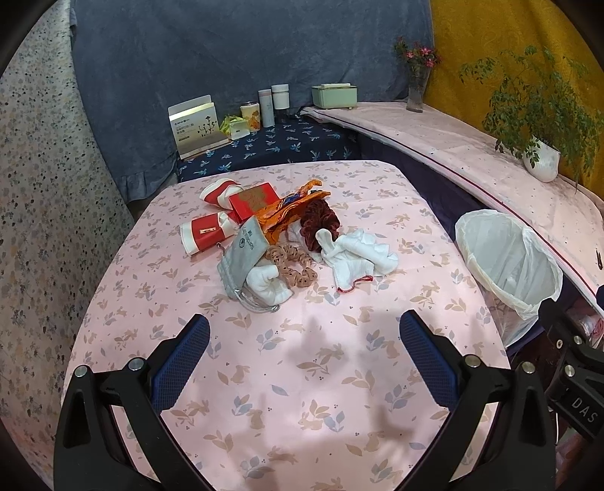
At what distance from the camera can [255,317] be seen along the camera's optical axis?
0.283m

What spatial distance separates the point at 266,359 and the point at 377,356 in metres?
0.126

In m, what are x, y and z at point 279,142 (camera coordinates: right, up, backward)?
(-0.089, 0.398, -0.834)

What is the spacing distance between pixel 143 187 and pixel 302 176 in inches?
30.59

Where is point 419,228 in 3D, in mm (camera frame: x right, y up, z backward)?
(207, 30, -377)

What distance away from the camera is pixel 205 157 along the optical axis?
0.790m

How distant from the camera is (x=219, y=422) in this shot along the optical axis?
184 mm

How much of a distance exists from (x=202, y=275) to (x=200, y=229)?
0.271 feet

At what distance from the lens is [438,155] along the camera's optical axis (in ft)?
1.718

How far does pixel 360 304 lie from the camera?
28.5 cm

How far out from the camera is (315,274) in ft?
1.022

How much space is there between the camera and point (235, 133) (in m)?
0.896

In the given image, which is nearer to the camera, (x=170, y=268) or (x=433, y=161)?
(x=170, y=268)

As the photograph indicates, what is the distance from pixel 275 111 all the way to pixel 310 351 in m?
1.106

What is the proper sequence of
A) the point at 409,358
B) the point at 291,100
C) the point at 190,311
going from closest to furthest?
1. the point at 409,358
2. the point at 190,311
3. the point at 291,100

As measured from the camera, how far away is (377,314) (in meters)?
0.272

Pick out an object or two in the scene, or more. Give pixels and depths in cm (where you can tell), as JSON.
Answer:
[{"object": "pink rabbit-print table", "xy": [287, 377], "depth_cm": 22.3}, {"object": "grey pouch", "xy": [243, 252], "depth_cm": 28.7}, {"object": "card box", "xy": [194, 125], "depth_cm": 83.9}, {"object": "red packet", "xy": [253, 200], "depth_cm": 41.0}, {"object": "tan scrunchie", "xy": [290, 264]}, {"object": "orange wrapper", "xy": [290, 212]}]

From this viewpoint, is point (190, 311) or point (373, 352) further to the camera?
point (190, 311)
